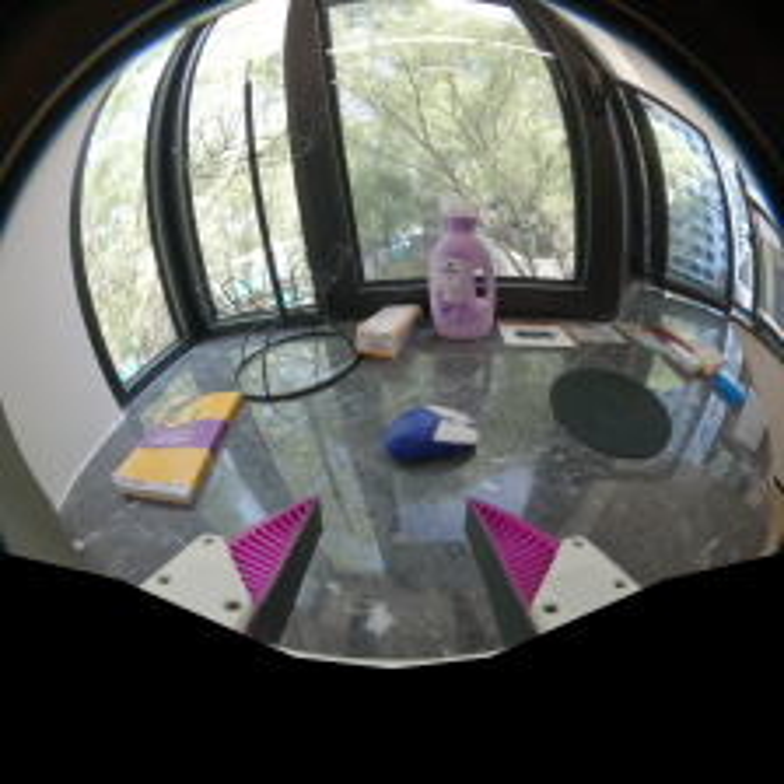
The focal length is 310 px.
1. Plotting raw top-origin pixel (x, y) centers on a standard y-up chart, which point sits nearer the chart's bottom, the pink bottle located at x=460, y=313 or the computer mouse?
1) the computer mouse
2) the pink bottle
2)
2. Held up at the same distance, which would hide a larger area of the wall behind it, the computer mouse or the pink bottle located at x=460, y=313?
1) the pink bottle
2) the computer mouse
1)
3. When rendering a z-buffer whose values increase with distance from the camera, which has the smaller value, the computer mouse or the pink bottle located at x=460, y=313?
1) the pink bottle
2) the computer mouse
2)
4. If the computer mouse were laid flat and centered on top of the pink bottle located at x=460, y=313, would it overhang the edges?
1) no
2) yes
1)
